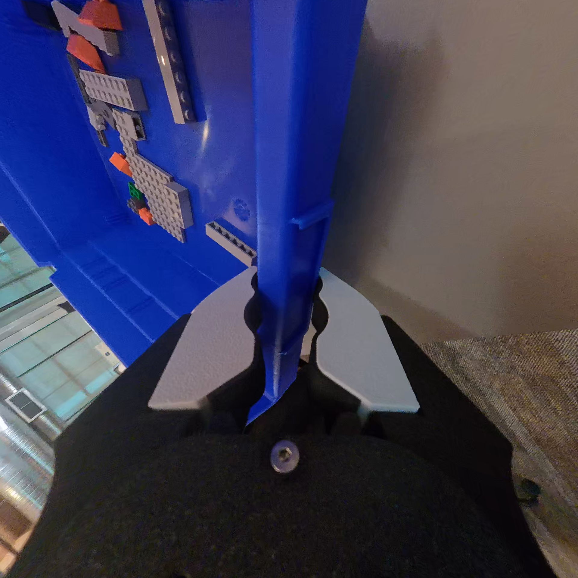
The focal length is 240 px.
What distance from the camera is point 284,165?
69 millimetres

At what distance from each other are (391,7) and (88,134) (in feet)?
0.94

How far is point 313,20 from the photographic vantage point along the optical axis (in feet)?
0.17

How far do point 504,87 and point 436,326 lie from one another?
0.10 m

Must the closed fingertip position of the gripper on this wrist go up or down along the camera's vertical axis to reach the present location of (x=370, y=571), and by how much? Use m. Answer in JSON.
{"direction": "down", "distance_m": 0.052}

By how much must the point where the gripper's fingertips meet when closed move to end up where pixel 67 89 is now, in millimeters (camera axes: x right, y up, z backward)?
(-193, 167, -70)

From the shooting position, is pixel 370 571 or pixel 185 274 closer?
pixel 370 571

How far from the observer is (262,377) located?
7.9 cm

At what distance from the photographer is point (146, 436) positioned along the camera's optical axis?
55 millimetres

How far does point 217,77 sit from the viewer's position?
0.12 meters

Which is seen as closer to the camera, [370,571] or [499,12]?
[370,571]

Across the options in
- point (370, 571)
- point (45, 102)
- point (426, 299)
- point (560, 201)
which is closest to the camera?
point (370, 571)

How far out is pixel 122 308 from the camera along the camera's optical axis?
216 millimetres

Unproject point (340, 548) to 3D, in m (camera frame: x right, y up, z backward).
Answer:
(0.008, -0.041, -0.038)

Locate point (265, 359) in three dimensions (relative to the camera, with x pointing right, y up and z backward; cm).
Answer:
(-1.4, -4.1, -14.0)

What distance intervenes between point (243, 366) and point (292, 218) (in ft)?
0.16

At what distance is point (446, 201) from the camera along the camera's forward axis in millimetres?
97

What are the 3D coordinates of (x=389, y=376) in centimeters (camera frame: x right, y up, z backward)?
(2.9, -2.5, -7.0)

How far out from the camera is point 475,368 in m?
1.01

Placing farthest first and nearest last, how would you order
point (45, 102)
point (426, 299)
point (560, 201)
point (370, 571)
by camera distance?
point (45, 102)
point (426, 299)
point (560, 201)
point (370, 571)

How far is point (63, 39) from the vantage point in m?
0.19

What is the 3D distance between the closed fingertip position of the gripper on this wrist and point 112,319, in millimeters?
171

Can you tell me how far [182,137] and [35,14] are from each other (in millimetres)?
144

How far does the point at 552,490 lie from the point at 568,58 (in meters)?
1.90

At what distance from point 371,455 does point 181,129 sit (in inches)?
7.60

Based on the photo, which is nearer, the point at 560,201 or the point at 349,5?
the point at 349,5

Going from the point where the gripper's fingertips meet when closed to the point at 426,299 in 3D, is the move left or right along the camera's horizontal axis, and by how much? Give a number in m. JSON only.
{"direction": "right", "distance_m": 0.074}
